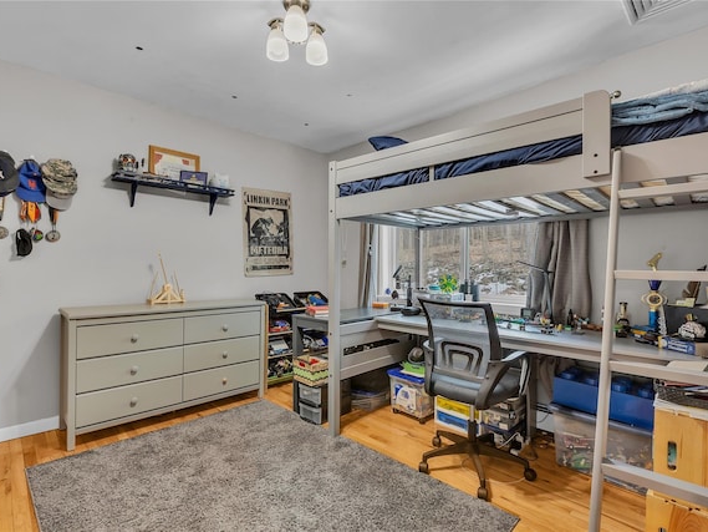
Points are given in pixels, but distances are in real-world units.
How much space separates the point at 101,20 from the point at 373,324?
262 centimetres

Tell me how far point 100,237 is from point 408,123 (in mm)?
2875

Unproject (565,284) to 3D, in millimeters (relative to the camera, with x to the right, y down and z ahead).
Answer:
(1521, 133, 2592)

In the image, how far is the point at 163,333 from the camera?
281 centimetres

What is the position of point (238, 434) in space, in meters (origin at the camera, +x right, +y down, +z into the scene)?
(-0.83, 1.20, 2.63)

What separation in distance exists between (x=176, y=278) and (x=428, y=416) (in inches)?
99.4

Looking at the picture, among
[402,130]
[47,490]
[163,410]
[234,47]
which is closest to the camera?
[47,490]

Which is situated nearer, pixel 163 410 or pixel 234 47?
pixel 234 47

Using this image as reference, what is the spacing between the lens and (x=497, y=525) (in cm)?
168

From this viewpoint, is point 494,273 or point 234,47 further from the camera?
point 494,273

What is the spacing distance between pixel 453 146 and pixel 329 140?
2.43 metres

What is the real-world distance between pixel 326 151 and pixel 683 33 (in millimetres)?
3255

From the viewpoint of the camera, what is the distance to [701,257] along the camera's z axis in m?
2.11

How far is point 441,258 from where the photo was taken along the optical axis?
3.51m

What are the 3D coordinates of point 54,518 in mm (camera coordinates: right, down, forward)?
(-1413, 1190, 1739)

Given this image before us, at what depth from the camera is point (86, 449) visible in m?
2.43

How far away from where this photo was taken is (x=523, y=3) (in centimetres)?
191

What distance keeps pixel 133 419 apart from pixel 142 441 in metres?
0.24

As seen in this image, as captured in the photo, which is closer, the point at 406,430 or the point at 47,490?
the point at 47,490

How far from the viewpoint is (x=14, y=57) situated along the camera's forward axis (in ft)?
8.27

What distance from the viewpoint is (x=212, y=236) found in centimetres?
360

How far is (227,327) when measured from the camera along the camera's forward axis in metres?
3.15

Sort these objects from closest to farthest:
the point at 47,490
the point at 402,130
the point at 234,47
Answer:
the point at 47,490, the point at 234,47, the point at 402,130
